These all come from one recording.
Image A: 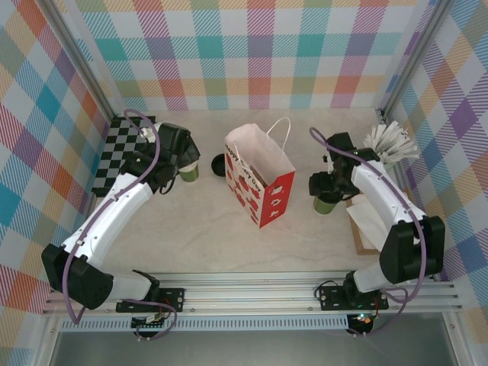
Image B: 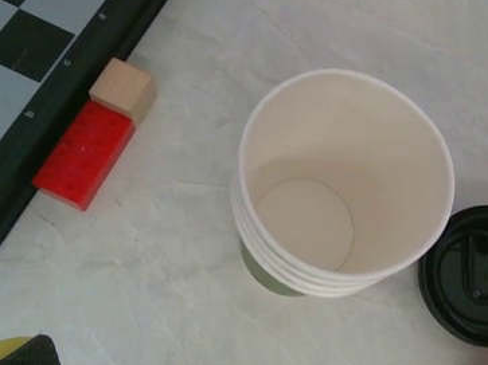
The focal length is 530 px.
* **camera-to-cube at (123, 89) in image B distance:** 33.7cm.
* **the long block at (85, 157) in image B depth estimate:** 32.7cm.
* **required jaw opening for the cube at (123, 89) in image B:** 3.8cm.
